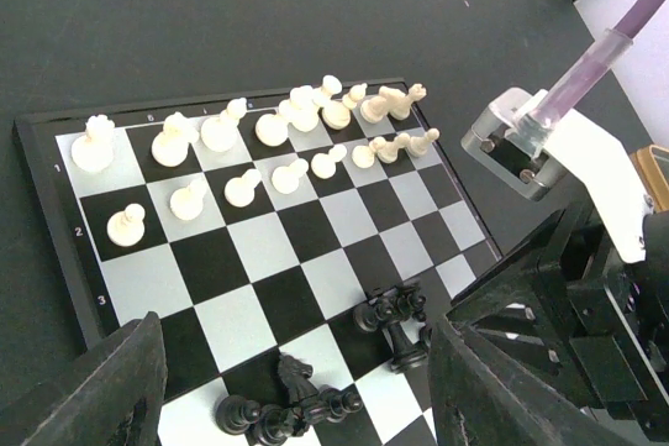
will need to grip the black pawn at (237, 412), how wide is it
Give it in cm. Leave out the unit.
1.7
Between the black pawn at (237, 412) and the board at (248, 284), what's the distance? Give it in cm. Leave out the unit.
5.9
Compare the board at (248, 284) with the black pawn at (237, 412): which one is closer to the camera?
black pawn
